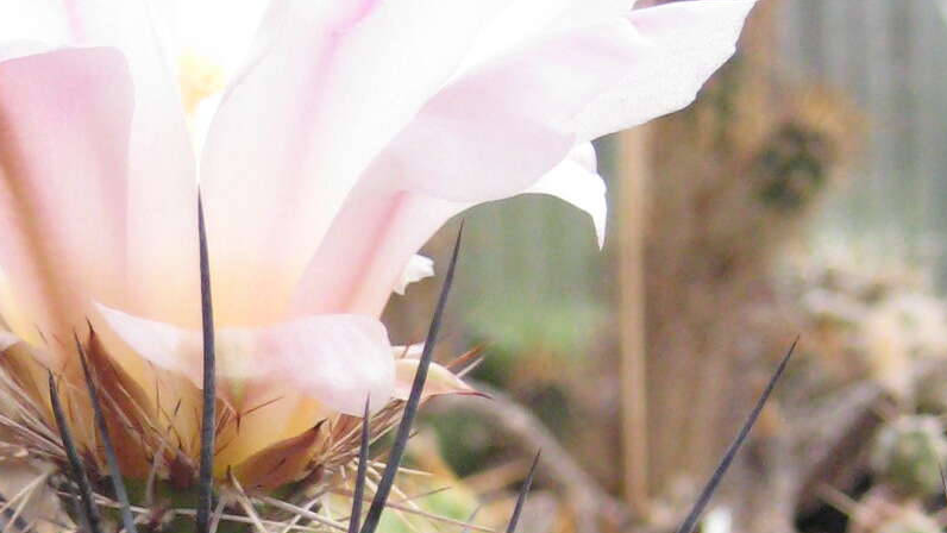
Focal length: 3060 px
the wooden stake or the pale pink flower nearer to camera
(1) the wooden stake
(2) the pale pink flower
(2) the pale pink flower

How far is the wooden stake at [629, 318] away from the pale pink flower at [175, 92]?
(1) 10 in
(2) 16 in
(1) 10 in

